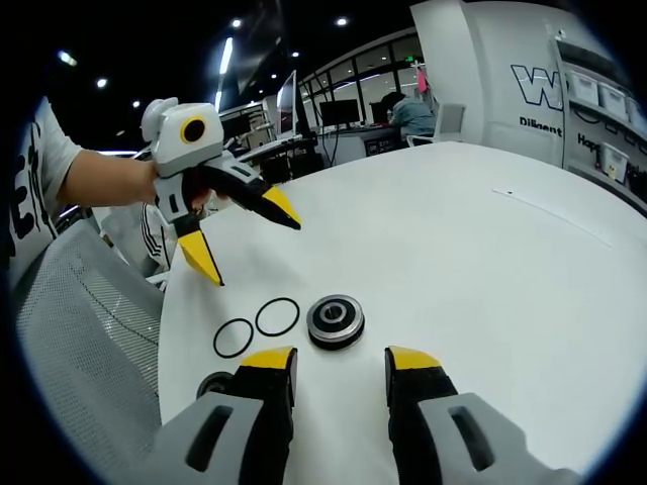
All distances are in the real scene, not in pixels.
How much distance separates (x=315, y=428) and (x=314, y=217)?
0.949 feet

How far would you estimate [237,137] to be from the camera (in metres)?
2.826

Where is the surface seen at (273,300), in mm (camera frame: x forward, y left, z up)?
(197, 57, -50)

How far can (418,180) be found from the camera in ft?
1.339

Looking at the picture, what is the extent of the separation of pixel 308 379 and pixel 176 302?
210 millimetres

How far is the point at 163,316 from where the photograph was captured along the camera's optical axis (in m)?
0.200

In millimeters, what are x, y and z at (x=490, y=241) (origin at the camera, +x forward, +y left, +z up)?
(202, -185, 8)

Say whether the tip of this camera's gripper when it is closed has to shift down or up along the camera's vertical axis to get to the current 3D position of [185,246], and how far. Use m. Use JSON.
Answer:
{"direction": "up", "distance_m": 0.064}

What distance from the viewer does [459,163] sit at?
19.44 inches

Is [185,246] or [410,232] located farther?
[410,232]

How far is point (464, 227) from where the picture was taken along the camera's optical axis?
0.236 m

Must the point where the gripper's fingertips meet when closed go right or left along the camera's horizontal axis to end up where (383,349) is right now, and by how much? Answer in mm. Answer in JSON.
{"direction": "right", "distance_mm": 31}

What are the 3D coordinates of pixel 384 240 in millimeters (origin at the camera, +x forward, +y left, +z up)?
(246, -61, 9)

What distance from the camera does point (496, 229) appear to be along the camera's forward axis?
0.716 feet

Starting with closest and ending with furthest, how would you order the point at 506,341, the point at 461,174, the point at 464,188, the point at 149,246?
1. the point at 506,341
2. the point at 464,188
3. the point at 461,174
4. the point at 149,246

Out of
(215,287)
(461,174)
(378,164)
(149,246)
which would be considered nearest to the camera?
(215,287)

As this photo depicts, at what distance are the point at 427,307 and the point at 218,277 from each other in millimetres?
159

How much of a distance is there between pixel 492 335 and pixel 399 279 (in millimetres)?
100

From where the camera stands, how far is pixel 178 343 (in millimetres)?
163

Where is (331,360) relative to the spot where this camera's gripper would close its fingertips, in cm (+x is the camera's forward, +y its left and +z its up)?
(1.1, 0.5, -1.6)

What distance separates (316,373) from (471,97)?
7.345ft

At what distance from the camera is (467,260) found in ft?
0.619

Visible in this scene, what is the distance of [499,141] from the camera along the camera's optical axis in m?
0.769

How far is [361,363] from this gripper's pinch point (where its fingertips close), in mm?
22

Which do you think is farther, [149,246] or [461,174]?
[149,246]

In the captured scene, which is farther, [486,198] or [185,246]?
[486,198]

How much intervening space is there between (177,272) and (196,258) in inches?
8.69
